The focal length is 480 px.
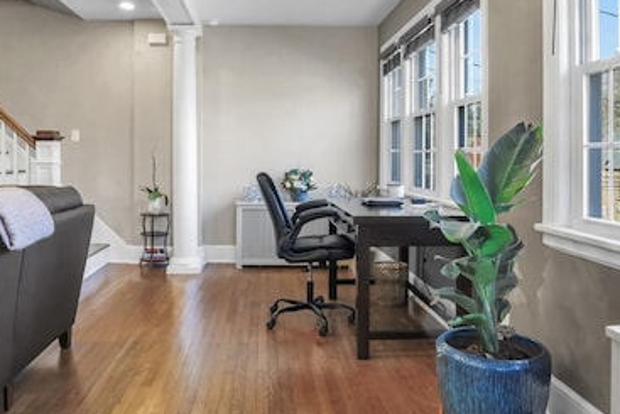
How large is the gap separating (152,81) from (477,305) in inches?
156

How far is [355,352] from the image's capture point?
2876mm

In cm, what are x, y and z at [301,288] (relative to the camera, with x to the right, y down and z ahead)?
(-9, 66, 419)

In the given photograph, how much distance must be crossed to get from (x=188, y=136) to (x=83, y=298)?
170 centimetres

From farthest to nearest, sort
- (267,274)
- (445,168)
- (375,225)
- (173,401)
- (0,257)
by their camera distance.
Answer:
(267,274) > (445,168) > (375,225) > (173,401) > (0,257)

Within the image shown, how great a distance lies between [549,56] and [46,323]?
257 cm

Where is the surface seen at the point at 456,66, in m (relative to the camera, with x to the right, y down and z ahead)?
(0.97, -0.95, 3.23)

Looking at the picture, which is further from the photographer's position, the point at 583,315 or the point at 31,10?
the point at 31,10

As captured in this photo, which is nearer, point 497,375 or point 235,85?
point 497,375

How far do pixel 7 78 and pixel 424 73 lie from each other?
13.9 ft

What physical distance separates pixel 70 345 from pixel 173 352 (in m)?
0.60

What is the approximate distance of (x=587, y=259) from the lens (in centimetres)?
191

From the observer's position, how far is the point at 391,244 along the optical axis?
8.95ft

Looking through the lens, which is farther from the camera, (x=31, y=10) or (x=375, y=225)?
(x=31, y=10)

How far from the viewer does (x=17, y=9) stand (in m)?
4.65

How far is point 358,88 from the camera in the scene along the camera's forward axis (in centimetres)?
509

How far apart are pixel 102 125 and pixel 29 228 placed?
3.35 meters

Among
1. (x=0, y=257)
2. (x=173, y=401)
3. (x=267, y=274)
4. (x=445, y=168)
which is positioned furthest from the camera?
(x=267, y=274)

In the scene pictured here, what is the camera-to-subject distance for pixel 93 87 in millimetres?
4803

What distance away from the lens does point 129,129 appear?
4892mm

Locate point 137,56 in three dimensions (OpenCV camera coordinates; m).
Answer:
(-1.80, -1.56, 4.72)

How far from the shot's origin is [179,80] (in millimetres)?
4455

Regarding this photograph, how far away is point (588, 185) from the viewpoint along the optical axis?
201cm
